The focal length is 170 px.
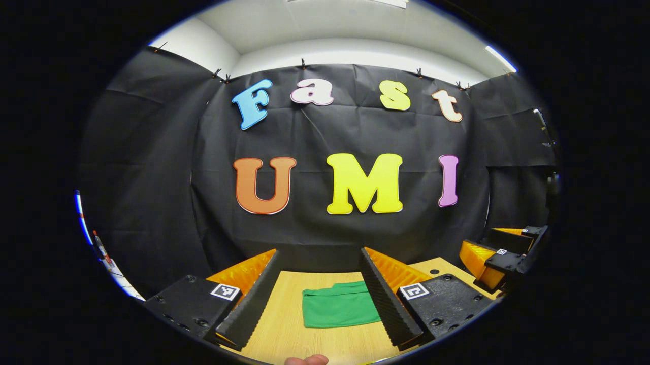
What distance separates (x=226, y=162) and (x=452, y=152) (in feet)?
3.839

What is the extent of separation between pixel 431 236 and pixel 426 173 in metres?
0.366

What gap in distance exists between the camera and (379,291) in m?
0.078

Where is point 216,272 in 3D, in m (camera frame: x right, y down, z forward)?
(-0.605, 0.561, 0.628)

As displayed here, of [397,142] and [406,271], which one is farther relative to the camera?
[397,142]

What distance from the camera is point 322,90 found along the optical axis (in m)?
0.744

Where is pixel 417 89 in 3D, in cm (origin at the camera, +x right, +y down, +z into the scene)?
(56.0, -64.6, 68.9)

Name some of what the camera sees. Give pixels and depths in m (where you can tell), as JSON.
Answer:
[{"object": "green shirt", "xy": [338, 305], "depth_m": 0.401}, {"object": "wooden table", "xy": [284, 324]}]

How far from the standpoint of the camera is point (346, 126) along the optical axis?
2.354 feet

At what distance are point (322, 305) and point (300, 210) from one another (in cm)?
45.2

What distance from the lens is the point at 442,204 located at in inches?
25.09

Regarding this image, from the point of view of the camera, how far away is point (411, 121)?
0.692 m

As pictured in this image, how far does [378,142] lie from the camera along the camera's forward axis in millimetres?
699

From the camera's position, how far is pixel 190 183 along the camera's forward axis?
60.3 centimetres

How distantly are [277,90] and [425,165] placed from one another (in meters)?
0.898

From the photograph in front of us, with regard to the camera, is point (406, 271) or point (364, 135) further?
point (364, 135)

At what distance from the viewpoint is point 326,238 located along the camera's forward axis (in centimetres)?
66.5
